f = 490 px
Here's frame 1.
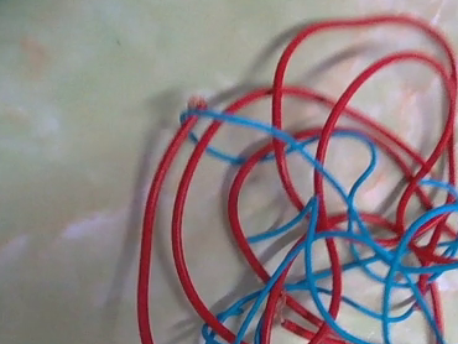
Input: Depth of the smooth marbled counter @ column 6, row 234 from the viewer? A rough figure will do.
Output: 0.15 metres
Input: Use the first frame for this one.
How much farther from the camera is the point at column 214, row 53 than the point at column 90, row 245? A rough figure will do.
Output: 0.03 metres
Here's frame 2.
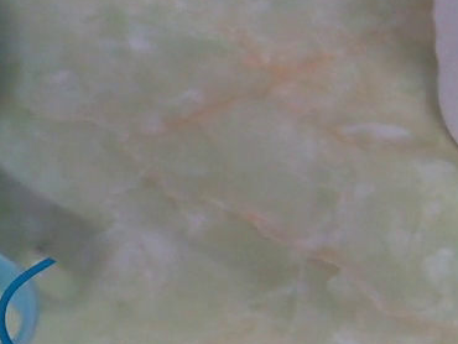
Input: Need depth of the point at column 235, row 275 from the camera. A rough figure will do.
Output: 0.19 metres
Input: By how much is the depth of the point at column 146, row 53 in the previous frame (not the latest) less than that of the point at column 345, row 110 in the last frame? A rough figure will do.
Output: 0.03 metres
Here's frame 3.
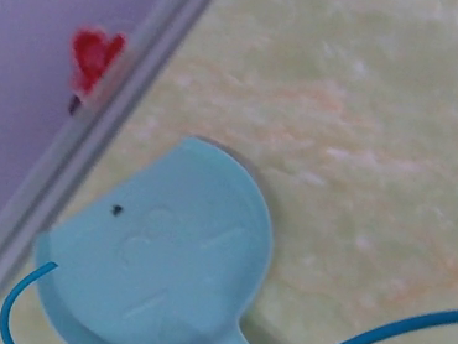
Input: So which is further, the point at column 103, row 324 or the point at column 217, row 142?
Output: The point at column 217, row 142
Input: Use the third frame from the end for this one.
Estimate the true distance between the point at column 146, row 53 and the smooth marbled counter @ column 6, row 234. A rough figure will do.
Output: 0.08 metres
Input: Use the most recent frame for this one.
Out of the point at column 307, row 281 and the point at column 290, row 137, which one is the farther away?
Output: The point at column 290, row 137
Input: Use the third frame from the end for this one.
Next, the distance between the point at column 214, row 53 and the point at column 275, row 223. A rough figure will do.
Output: 0.07 metres
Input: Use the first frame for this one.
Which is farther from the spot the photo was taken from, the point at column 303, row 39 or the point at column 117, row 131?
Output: The point at column 303, row 39
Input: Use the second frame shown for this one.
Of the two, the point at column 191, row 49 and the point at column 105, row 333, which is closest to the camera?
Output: The point at column 105, row 333
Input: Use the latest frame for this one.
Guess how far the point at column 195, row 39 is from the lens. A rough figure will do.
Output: 0.39 metres
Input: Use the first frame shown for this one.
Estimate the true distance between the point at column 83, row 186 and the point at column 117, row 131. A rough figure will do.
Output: 0.02 metres
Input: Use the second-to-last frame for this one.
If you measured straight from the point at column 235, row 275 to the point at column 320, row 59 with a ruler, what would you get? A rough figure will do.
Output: 0.10 metres
